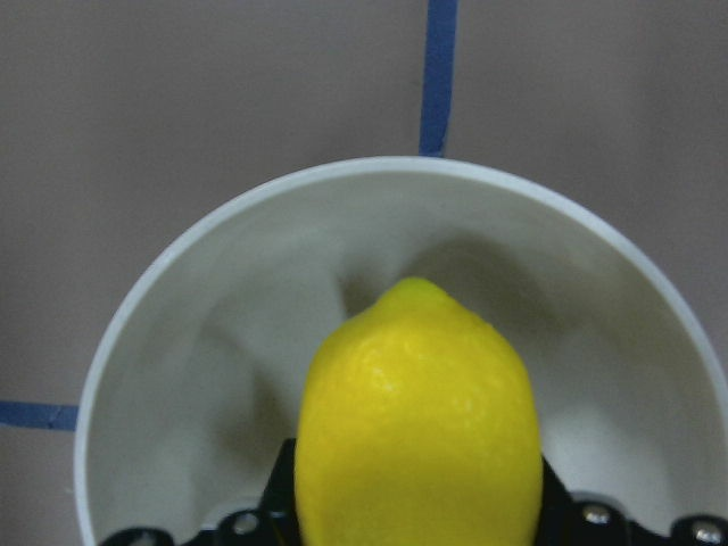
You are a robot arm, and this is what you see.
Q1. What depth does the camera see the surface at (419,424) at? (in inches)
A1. Close to 4.5 inches.

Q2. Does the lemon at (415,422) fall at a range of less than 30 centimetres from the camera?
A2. Yes

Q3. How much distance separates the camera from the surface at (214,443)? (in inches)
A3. Somewhere near 6.5 inches.

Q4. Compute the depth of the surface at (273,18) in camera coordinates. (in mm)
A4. It's 182 millimetres away.

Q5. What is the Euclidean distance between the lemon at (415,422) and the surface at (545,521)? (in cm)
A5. Roughly 3.3 centimetres.

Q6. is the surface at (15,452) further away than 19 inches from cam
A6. No

